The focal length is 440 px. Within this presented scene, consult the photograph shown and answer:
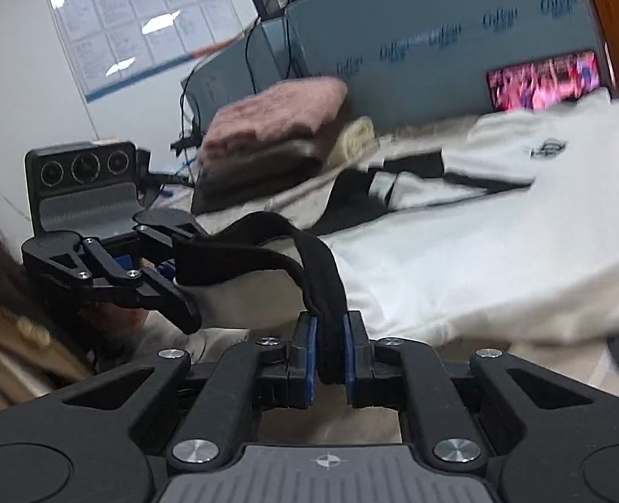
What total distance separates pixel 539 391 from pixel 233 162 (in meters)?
0.63

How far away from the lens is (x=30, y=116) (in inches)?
79.66

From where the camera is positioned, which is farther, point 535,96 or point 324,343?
point 535,96

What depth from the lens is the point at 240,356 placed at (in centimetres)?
9.0

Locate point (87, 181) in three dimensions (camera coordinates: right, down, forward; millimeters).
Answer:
(-157, -47, 284)

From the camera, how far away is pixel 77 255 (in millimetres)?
242

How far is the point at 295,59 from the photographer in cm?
77.7

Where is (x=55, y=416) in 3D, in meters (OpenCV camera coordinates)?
(-0.042, 0.028, 0.062)

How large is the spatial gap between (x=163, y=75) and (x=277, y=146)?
7.317 feet

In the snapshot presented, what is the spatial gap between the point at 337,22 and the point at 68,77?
213.6cm

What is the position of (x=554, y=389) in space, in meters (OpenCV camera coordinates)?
(0.046, 0.027, 0.072)

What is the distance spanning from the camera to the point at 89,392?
74mm

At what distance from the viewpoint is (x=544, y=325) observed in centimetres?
20.2

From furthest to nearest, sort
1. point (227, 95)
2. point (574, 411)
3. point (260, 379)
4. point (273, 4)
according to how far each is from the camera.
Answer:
point (227, 95)
point (273, 4)
point (260, 379)
point (574, 411)

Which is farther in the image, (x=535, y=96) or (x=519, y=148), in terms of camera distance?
(x=535, y=96)

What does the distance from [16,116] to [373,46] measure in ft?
7.26

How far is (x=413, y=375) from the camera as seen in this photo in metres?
0.08

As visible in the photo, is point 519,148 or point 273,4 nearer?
point 519,148

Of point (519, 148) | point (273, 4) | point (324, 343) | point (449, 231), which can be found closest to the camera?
point (324, 343)

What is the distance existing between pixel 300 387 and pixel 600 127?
40.7 cm

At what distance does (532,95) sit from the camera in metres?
0.51

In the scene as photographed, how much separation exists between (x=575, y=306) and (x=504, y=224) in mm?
102

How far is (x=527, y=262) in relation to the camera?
242 mm
